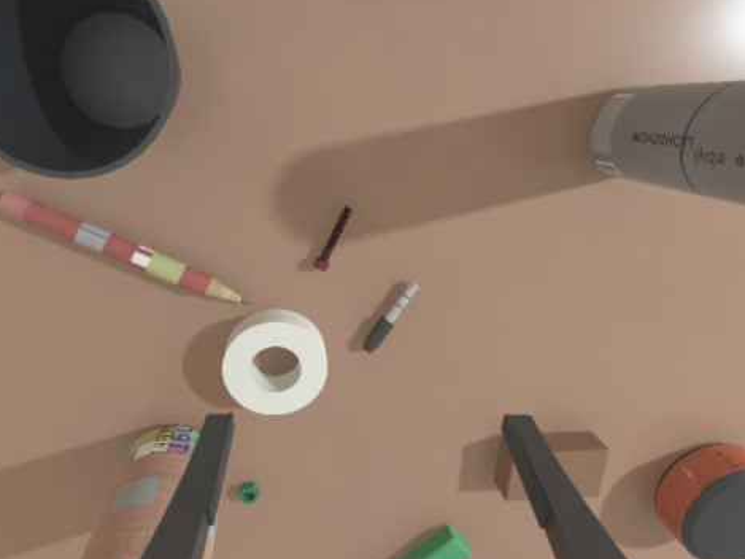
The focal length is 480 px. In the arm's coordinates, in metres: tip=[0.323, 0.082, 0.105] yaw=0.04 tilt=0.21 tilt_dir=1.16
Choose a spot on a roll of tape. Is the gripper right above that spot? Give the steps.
Roll of tape: at (267, 386)
Going straight down, the gripper lands at: (316, 236)
Gap right in the image ≈ -0.033 m
Gap up in the image ≈ -0.094 m
Image right, in the arm's axes = (cos(yaw), sin(yaw)) = (cos(0.04), sin(0.04)) = (0.999, 0.040)
Image up, in the arm's axes = (-sin(yaw), cos(yaw)) = (-0.040, 0.999)
Move = gap right × image right + gap up × image up = -0.033 × (0.999, 0.040) + (-0.094) × (-0.040, 0.999) = (-0.029, -0.095) m
New position = tip + move = (0.323, 0.082) + (-0.029, -0.095) = (0.294, -0.013) m
Distance to move = √((-0.029)² + (-0.095)²) = 0.099 m
Lined up (within 0.02 m)? 0.099 ≥ 0.02, so no
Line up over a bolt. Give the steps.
Bolt: at (332, 240)
Going straight down, the gripper lands at: (316, 236)
Gap right in the image ≈ 0.009 m
Gap up in the image ≈ 0.000 m
Image right, in the arm's axes = (cos(yaw), sin(yaw)) = (cos(0.04), sin(0.04)) = (0.999, 0.040)
Image up, in the arm's axes = (-sin(yaw), cos(yaw)) = (-0.040, 0.999)
Move = gap right × image right + gap up × image up = 0.009 × (0.999, 0.040) + 0.000 × (-0.040, 0.999) = (0.009, 0.000) m
New position = tip + move = (0.323, 0.082) + (0.009, 0.000) = (0.332, 0.082) m
Distance to move = √(0.009² + 0.000²) = 0.009 m
Lined up before moving (within 0.02 m)? 0.009 < 0.02, so yes
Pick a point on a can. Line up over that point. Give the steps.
Can: at (132, 528)
Going straight down, the gripper lands at: (316, 236)
Gap right in the image ≈ -0.099 m
Gap up in the image ≈ -0.124 m
Image right, in the arm's axes = (cos(yaw), sin(yaw)) = (cos(0.04), sin(0.04)) = (0.999, 0.040)
Image up, in the arm's axes = (-sin(yaw), cos(yaw)) = (-0.040, 0.999)
Move = gap right × image right + gap up × image up = -0.099 × (0.999, 0.040) + (-0.124) × (-0.040, 0.999) = (-0.094, -0.128) m
New position = tip + move = (0.323, 0.082) + (-0.094, -0.128) = (0.229, -0.046) m
Distance to move = √((-0.094)² + (-0.128)²) = 0.159 m
Lined up before moving (within 0.02 m)? 0.159 ≥ 0.02, so no
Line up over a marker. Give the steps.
Marker: at (113, 246)
Going straight down, the gripper lands at: (316, 236)
Gap right in the image ≈ -0.115 m
Gap up in the image ≈ 0.002 m
Image right, in the arm's axes = (cos(yaw), sin(yaw)) = (cos(0.04), sin(0.04)) = (0.999, 0.040)
Image up, in the arm's axes = (-sin(yaw), cos(yaw)) = (-0.040, 0.999)
Move = gap right × image right + gap up × image up = -0.115 × (0.999, 0.040) + 0.002 × (-0.040, 0.999) = (-0.115, -0.003) m
New position = tip + move = (0.323, 0.082) + (-0.115, -0.003) = (0.208, 0.079) m
Distance to move = √((-0.115)² + (-0.003)²) = 0.115 m
Lined up before moving (within 0.02 m)? 0.115 ≥ 0.02, so no
